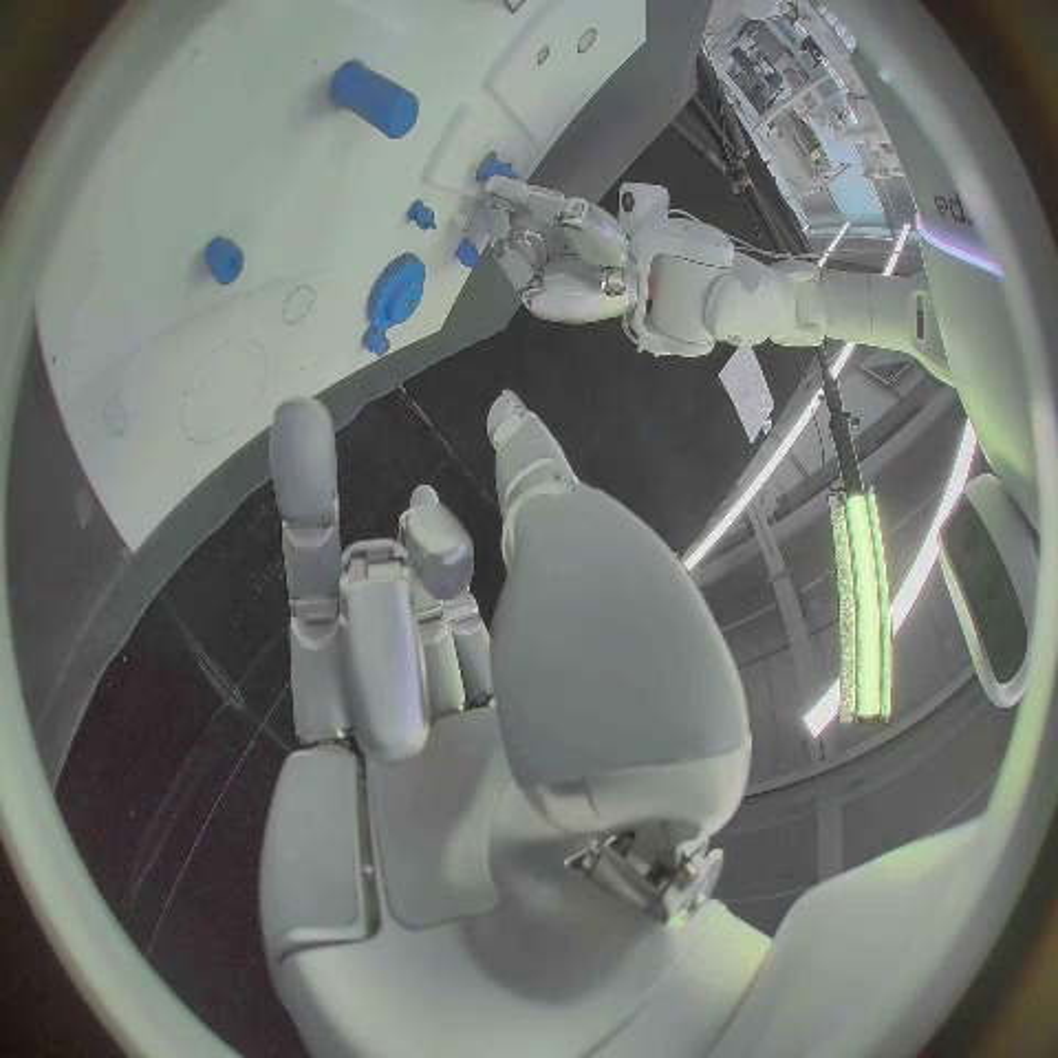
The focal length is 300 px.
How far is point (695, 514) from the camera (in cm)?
114.3
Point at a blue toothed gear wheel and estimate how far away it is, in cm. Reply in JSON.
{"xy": [395, 296], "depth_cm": 20.8}
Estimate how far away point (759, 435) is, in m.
1.003
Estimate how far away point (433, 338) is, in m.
0.395
